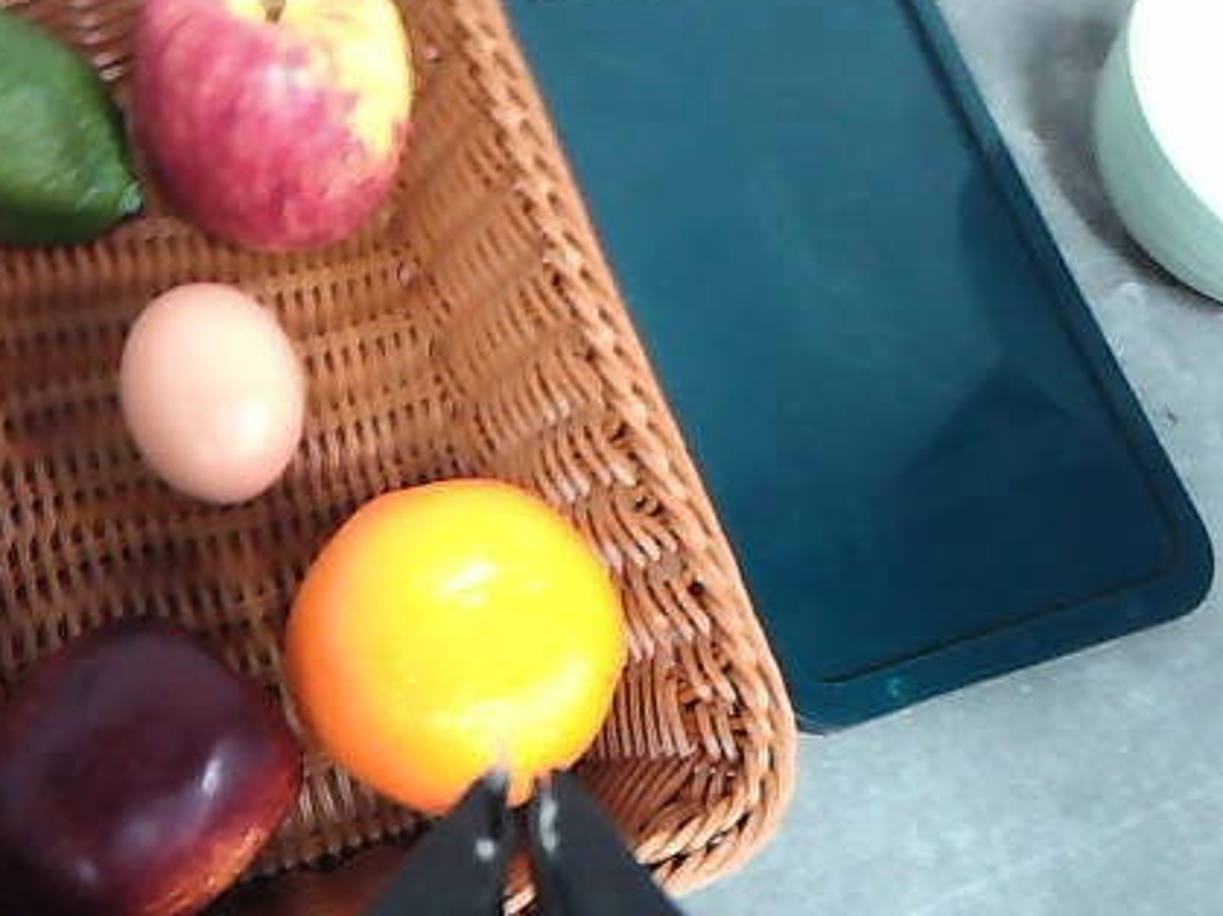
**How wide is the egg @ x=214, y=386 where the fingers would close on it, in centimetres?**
Looks like 4.3 cm.

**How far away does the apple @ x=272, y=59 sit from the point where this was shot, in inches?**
12.4 in or so.

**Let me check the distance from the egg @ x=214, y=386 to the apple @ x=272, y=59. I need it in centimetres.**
7.9 cm or so.

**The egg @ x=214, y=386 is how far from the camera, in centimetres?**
Around 31.4 cm.

